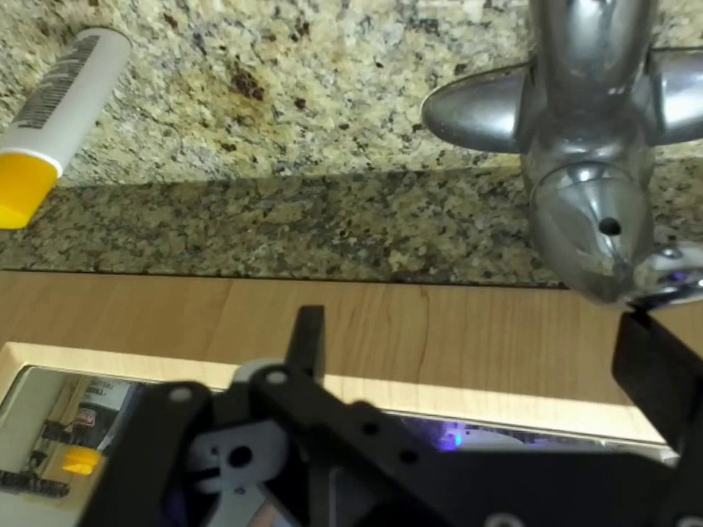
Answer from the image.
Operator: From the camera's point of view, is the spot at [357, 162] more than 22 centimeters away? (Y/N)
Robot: Y
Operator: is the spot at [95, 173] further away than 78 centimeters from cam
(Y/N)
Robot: N
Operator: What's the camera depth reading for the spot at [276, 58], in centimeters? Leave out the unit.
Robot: 27.7
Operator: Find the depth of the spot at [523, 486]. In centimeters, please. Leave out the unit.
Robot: 7.8
